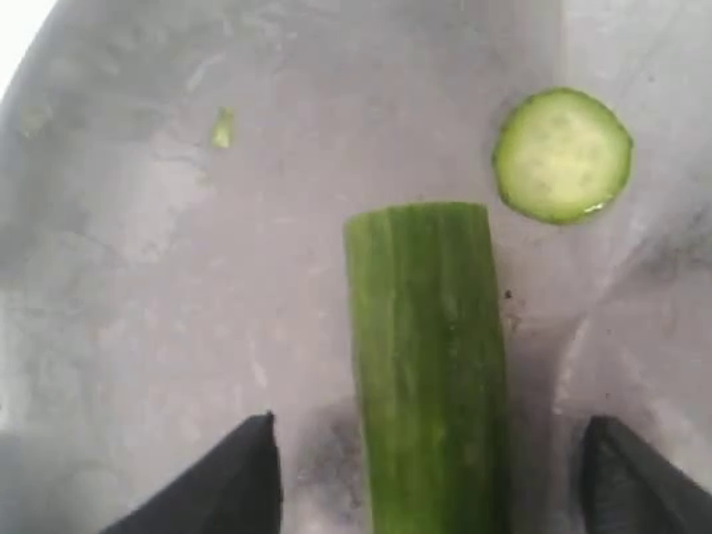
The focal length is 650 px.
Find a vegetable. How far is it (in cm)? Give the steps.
Position in the image: (429, 351)
Edge pixels: (363, 428), (506, 417)
Size in pixels = √((506 - 363)² + (428 - 417)²) = 143 px
True size ≈ 2.5 cm
Depth = focal length × true size / size in pixels = 650 × 2.5 / 143 = 11.4 cm
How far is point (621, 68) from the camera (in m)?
0.138
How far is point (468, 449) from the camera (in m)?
0.109
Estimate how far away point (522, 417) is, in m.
0.130
